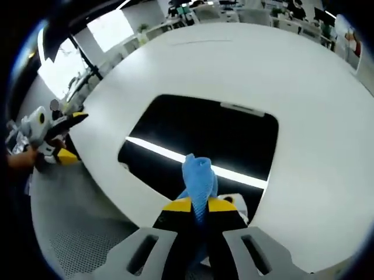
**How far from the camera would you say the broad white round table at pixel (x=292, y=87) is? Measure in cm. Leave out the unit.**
17.2

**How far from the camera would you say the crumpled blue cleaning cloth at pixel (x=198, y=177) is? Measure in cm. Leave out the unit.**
10.8

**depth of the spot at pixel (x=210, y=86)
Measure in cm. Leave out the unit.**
22.1

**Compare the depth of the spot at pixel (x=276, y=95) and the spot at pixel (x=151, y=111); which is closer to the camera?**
spot at pixel (x=276, y=95)

